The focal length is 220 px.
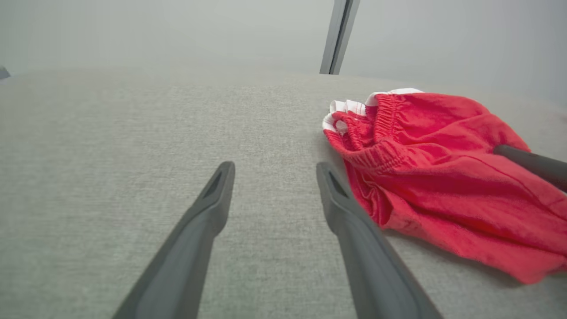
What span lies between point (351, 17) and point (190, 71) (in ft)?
1.54

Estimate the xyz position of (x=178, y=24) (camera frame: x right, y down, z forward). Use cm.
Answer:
(-26.9, -32.6, 54.7)

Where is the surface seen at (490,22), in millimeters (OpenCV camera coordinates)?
(585, -369, 587)

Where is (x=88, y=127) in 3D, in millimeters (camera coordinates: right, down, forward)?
(-188, -23, 203)

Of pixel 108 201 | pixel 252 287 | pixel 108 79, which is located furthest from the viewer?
pixel 108 79

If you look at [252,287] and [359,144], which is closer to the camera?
[252,287]

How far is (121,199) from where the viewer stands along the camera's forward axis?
14.9 cm

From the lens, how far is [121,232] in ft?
0.44

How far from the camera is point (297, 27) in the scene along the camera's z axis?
57.6 cm

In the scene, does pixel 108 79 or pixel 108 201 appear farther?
pixel 108 79

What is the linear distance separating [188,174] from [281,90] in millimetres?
173

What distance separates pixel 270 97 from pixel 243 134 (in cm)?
8.4

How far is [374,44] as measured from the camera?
2.035ft

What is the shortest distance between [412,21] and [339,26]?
199 mm

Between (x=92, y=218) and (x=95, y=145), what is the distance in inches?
3.12

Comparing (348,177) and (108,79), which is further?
(108,79)

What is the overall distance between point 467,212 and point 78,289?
0.784ft

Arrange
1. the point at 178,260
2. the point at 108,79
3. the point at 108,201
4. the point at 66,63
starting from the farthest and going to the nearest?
the point at 66,63, the point at 108,79, the point at 108,201, the point at 178,260

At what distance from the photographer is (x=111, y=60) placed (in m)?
0.59

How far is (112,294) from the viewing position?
11.0cm

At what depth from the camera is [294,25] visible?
57.3 cm

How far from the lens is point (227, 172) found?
0.09 metres

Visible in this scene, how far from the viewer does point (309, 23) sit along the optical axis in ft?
1.88
